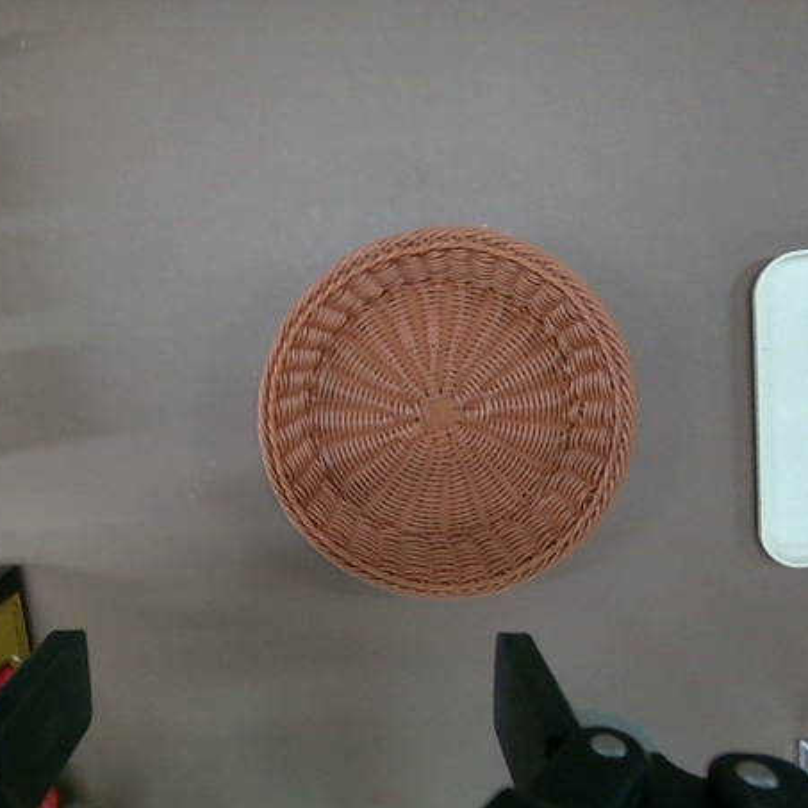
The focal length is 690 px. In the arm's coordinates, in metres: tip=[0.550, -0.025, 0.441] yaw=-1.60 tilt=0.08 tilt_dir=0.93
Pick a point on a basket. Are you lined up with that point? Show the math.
Basket: at (450, 412)
Where the gripper would land: (367, 423)
Error right in the image ≈ 0.070 m
Error up in the image ≈ 0.008 m
Image right, in the arm's axes = (cos(yaw), sin(yaw)) = (cos(-1.60), sin(-1.60)) = (-0.029, -1.000)
Image up, in the arm's axes = (-sin(yaw), cos(yaw)) = (1.000, -0.029)
Move = error right * image right + error up * image up = 0.070 * (-0.029, -1.000) + 0.008 * (1.000, -0.029) = (0.006, -0.070) m
New position = tip + move = (0.550, -0.025) + (0.006, -0.070) = (0.556, -0.095) m
Length of the move = sqrt(0.006^2 + (-0.070)^2) = 0.070 m
Lined up (within 0.02 m)? 0.070 >= 0.02, so no
